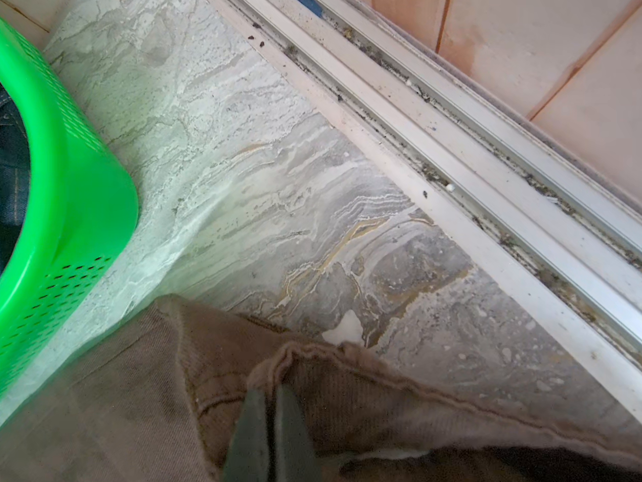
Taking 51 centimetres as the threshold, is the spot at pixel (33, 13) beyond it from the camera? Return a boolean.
false
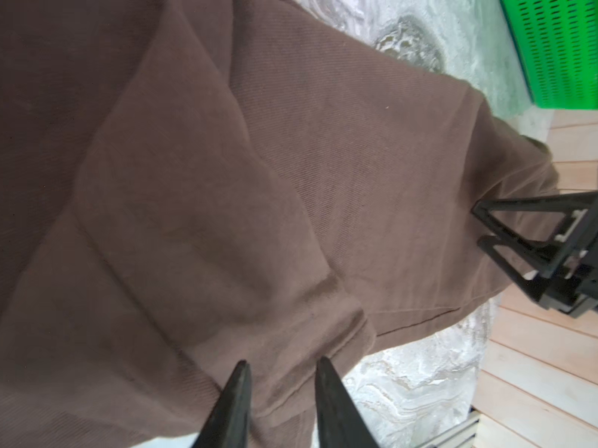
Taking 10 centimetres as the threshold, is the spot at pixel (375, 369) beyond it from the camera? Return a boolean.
true
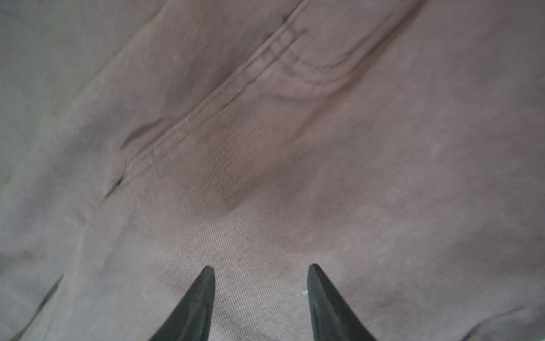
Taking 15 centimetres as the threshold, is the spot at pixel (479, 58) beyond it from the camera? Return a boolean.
false
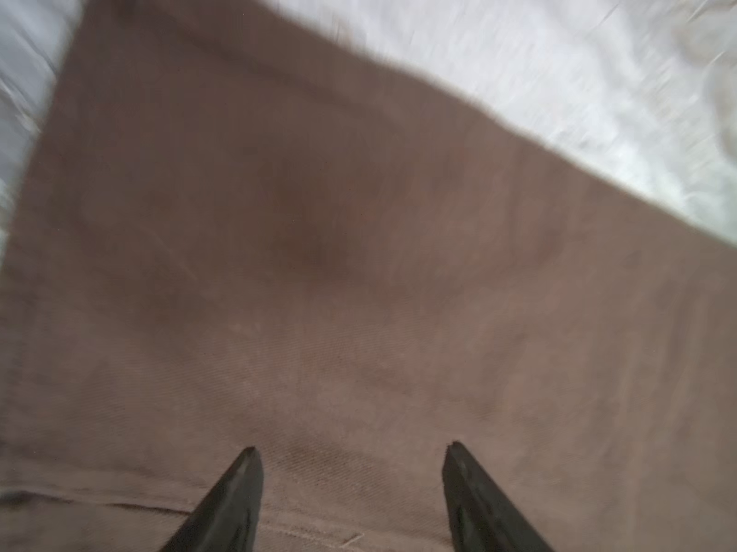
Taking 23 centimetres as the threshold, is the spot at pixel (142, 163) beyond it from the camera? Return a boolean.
false
